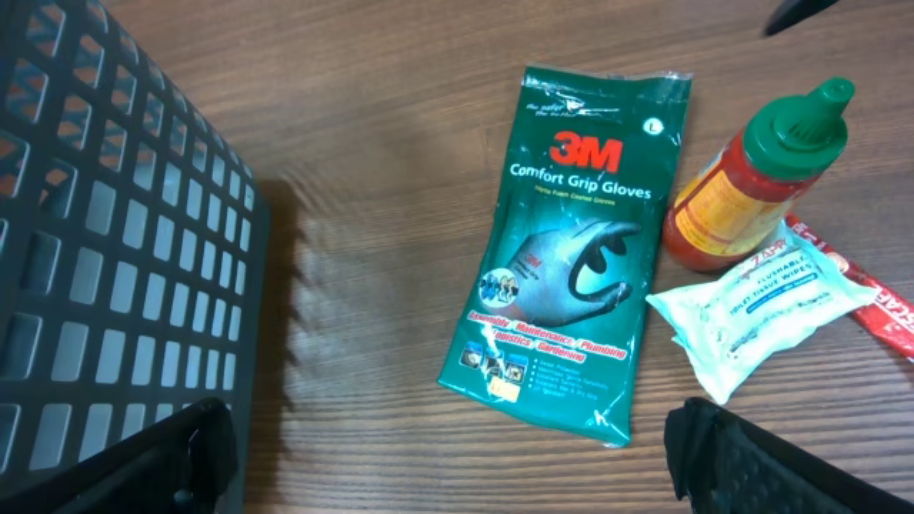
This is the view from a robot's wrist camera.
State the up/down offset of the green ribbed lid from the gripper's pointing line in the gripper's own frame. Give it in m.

up 0.028

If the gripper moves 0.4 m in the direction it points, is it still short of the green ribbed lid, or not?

No

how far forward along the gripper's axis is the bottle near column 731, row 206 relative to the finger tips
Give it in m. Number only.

0.180

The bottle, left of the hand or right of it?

right

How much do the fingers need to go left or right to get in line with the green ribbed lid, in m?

right 0.160

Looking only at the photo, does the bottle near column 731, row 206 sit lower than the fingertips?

No

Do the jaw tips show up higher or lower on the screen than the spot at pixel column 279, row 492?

Higher

